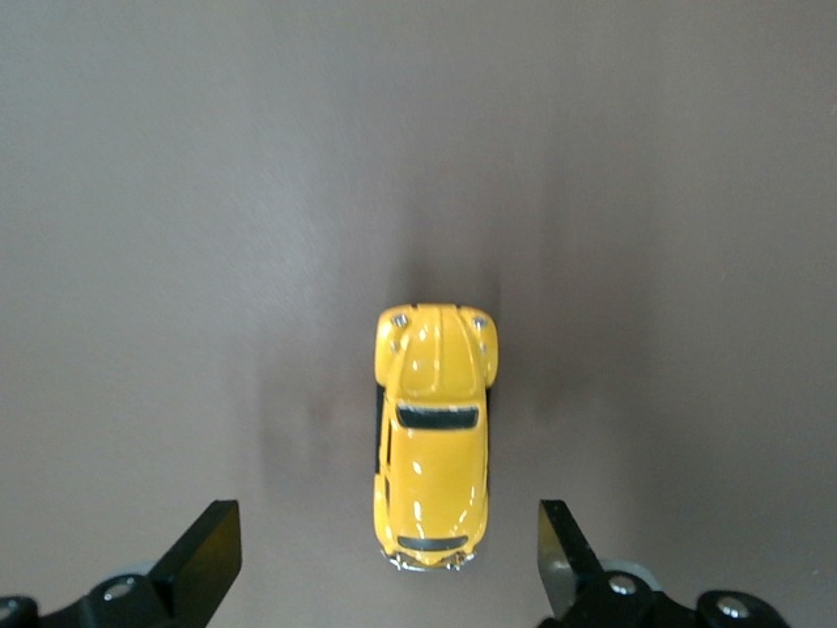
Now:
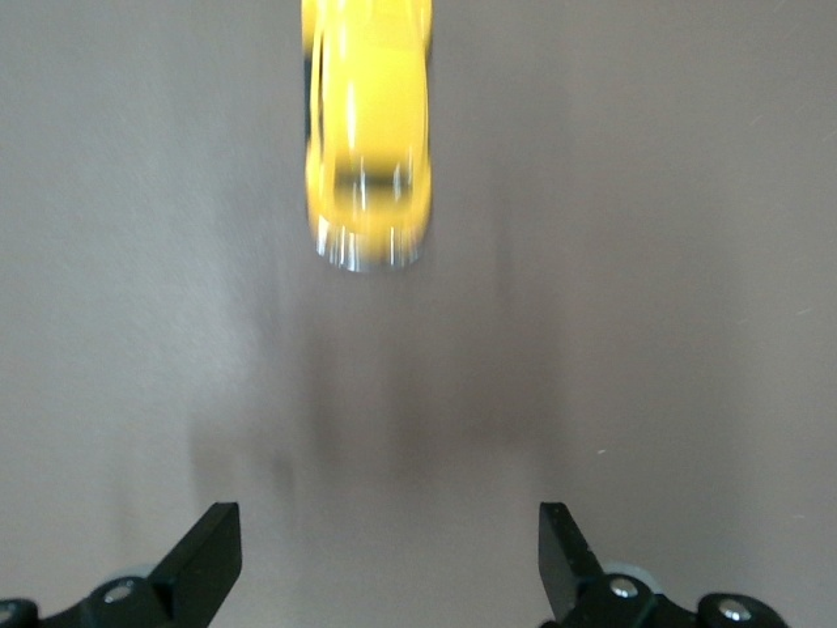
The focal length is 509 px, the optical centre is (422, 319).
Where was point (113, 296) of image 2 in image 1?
out of view
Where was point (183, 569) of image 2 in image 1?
on the gripper
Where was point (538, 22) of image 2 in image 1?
[604, 493]
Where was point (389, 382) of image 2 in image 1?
out of view
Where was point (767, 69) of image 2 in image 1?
out of view
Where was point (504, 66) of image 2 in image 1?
hidden
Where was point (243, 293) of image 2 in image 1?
out of view
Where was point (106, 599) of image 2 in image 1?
on the gripper
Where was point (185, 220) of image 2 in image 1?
out of view
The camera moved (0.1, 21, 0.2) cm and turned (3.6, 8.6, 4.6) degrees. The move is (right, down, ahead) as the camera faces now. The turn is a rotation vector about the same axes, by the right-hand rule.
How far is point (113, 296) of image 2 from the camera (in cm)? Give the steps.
In image 1: out of view, so can't triangulate
Depth by eye: about 18.6 cm
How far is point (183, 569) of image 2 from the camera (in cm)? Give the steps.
In image 1: it moves with the camera, so can't triangulate
Depth by eye: about 11.6 cm
